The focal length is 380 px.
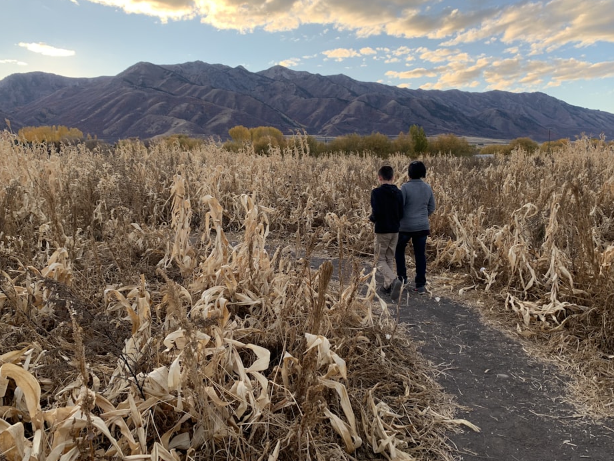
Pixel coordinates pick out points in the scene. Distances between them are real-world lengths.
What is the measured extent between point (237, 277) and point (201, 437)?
136 cm

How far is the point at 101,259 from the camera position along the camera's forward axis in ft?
13.4

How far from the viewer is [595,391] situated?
9.21ft

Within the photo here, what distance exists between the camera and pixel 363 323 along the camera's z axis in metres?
3.16

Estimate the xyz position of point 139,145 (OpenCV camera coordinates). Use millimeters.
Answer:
(-4865, -2455, 11024)

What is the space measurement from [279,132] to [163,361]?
87.9ft

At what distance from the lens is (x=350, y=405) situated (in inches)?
85.0

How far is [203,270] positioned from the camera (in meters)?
3.16

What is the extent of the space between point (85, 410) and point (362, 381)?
6.09 feet

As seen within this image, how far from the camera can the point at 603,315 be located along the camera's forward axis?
3368mm

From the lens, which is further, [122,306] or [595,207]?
[595,207]

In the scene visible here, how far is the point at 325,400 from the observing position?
2.23 meters

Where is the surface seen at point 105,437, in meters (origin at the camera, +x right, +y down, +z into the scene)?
(-0.98, 1.00, 1.84)

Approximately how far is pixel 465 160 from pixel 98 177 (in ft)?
40.0

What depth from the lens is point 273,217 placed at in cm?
717

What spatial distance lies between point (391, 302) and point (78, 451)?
3.50m

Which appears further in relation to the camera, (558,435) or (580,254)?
(580,254)

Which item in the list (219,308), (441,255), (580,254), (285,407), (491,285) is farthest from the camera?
(441,255)

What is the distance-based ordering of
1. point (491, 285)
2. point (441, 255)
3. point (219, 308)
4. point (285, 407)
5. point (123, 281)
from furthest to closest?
point (441, 255) → point (491, 285) → point (123, 281) → point (219, 308) → point (285, 407)

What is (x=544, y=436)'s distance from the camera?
7.87 feet

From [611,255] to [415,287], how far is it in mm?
2035

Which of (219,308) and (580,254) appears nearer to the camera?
(219,308)

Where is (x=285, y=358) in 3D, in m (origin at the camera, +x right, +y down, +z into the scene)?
(-0.12, 0.73, 2.17)
